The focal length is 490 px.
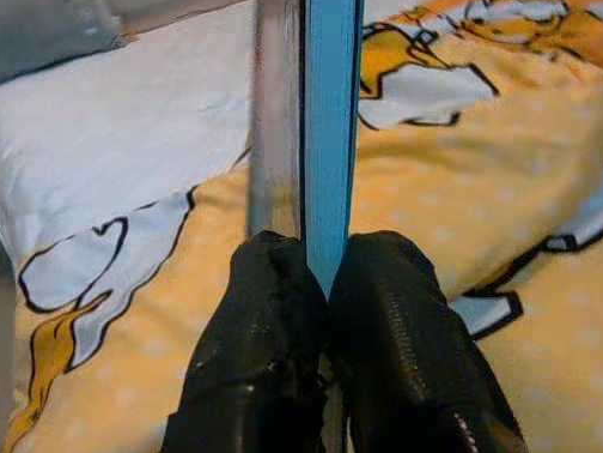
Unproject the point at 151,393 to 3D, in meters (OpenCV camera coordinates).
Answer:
(-0.071, 0.078, 0.228)

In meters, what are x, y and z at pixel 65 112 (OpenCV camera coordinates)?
(-0.404, -0.195, 0.801)

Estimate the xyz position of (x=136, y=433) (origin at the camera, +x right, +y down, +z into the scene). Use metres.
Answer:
(-0.074, 0.092, 0.218)

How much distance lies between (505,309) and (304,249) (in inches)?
8.20

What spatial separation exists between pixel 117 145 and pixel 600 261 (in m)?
0.554

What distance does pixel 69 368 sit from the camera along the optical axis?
0.277 metres

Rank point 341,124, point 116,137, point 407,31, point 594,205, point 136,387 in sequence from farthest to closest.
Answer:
point 116,137, point 407,31, point 594,205, point 136,387, point 341,124

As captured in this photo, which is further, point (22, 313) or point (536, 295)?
point (22, 313)

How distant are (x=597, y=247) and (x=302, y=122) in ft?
0.852

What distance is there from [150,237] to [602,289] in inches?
11.58

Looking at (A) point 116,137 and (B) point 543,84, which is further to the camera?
(A) point 116,137

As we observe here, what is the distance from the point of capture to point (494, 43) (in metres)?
0.599

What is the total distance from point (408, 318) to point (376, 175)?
26.2 cm

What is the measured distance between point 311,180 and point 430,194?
0.225 metres

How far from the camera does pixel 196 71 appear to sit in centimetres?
83.2

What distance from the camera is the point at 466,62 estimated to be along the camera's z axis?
0.459 m

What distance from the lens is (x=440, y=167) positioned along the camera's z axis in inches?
12.14

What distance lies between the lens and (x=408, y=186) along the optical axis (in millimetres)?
304

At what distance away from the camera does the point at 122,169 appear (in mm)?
559

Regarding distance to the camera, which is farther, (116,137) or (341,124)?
(116,137)

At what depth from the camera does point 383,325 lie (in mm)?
68

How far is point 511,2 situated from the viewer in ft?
2.456

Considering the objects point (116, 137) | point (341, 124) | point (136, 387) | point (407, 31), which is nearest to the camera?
point (341, 124)
